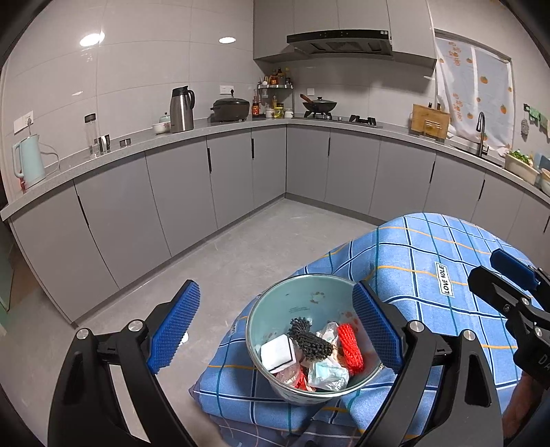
the metal bowl located at <299, 292> range from camera - 0.385 metres
the wok located at <320, 105> range from camera - 1.618 metres
the white block located at <277, 352> range from camera - 0.318 metres
the blue checked cloth located at <413, 248> range from camera - 0.398 metres
pixel <232, 59> range from camera - 1.567 metres
the steel flask located at <182, 108> range from camera - 0.937 metres
depth diff pixel <189, 385> - pixel <278, 362> - 0.328 metres
